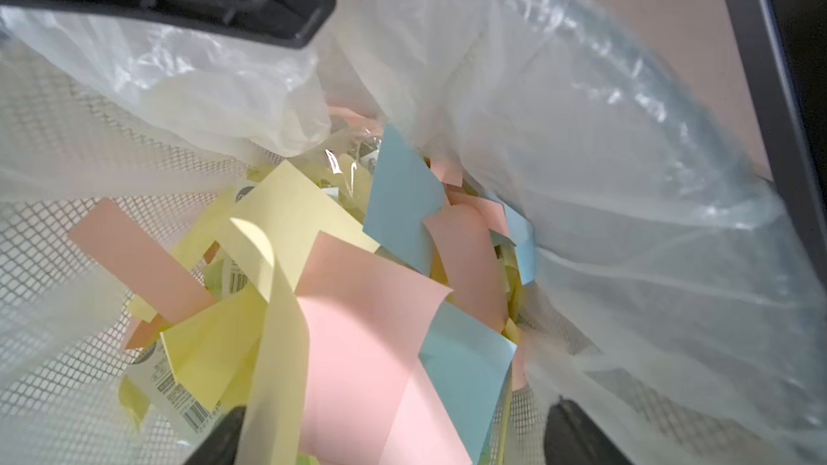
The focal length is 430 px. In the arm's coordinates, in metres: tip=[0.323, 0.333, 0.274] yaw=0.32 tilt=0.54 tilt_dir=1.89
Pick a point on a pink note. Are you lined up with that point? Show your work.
Pink note: at (109, 237)
Where the gripper would land: (400, 346)
Offset right in the picture ≈ -0.110 m
Offset up in the picture ≈ 0.033 m
Picture right, in the arm's axes = (cos(yaw), sin(yaw)) = (cos(0.32), sin(0.32)) = (0.949, 0.315)
Picture up, in the arm's axes = (-sin(yaw), cos(yaw)) = (-0.315, 0.949)
Move = offset right · picture right + offset up · picture up = -0.110 · (0.949, 0.315) + 0.033 · (-0.315, 0.949) = (-0.115, -0.003) m
Target = tip + move = (0.323, 0.333) + (-0.115, -0.003) = (0.208, 0.330) m
Length of the move = √((-0.115)² + (-0.003)²) = 0.115 m
Lined up (within 0.02 m)? 0.115 ≥ 0.02, so no
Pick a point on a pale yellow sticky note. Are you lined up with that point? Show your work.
Pale yellow sticky note: at (208, 344)
Where the gripper would land: (400, 346)
Offset right in the picture ≈ -0.080 m
Offset up in the picture ≈ -0.008 m
Picture right, in the arm's axes = (cos(yaw), sin(yaw)) = (cos(0.32), sin(0.32)) = (0.949, 0.315)
Picture up, in the arm's axes = (-sin(yaw), cos(yaw)) = (-0.315, 0.949)
Move = offset right · picture right + offset up · picture up = -0.080 · (0.949, 0.315) + (-0.008) · (-0.315, 0.949) = (-0.073, -0.033) m
Target = tip + move = (0.323, 0.333) + (-0.073, -0.033) = (0.250, 0.300) m
Length of the move = √((-0.073)² + (-0.033)²) = 0.080 m
Lined up (within 0.02 m)? 0.080 ≥ 0.02, so no
